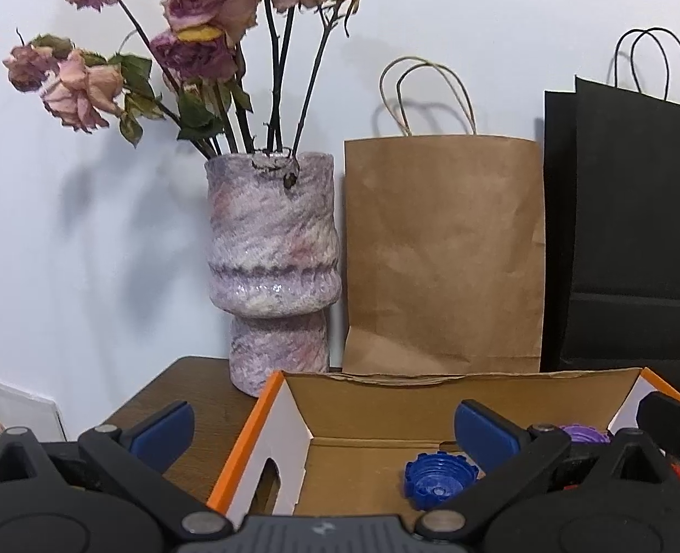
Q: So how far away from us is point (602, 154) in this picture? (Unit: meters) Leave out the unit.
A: 0.305
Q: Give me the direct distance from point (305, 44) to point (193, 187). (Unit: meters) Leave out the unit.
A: 0.224
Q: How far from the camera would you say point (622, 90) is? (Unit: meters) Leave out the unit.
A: 0.291
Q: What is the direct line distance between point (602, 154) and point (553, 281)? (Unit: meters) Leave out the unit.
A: 0.135
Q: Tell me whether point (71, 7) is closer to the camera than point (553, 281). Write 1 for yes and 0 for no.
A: 0
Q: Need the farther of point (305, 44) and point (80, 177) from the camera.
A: point (80, 177)
